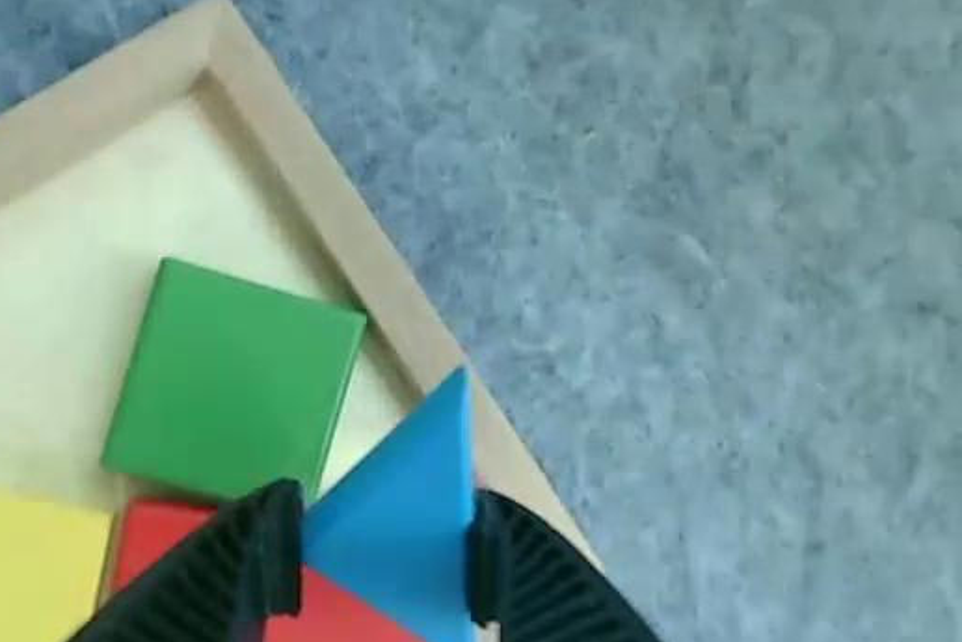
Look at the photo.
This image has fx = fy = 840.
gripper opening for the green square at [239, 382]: 3.5 cm
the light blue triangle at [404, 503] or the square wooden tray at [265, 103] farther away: the square wooden tray
